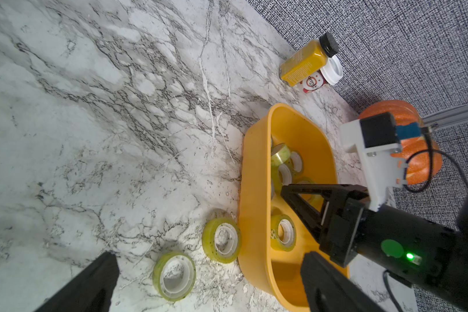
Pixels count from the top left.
Where does the roll near (222, 239) sit laterally compared with the fingertips? Right: 0.8 in.
Looking at this photo, what's the depth of the roll near (222, 239)? Approx. 9.5 in.
